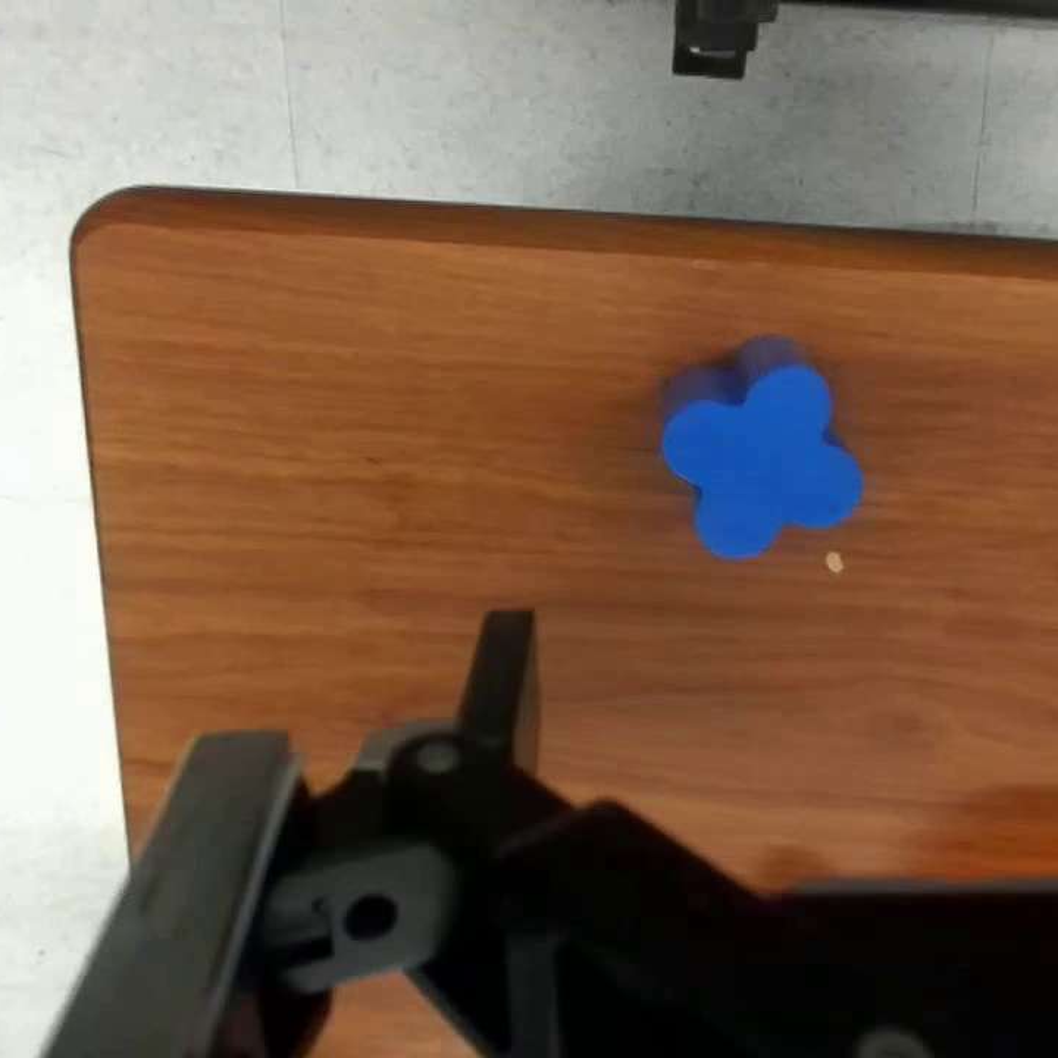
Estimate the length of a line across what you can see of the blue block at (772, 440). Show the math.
Actual span ≈ 3.4 cm
Opposite edges: (679, 477), (832, 417)
Apparent span = √((832 - 679)² + (477 - 417)²) = 164 px
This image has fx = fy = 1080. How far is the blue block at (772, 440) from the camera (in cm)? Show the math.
Depth = focal length × actual span / apparent span = 1080 × 3.4 / 164 = 22.4 cm
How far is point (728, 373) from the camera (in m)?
0.249
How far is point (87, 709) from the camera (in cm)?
117.5
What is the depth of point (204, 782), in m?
0.110
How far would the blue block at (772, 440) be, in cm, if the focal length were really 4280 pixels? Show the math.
Depth = focal length × actual span / apparent span = 4280 × 3.4 / 164 = 88.7 cm
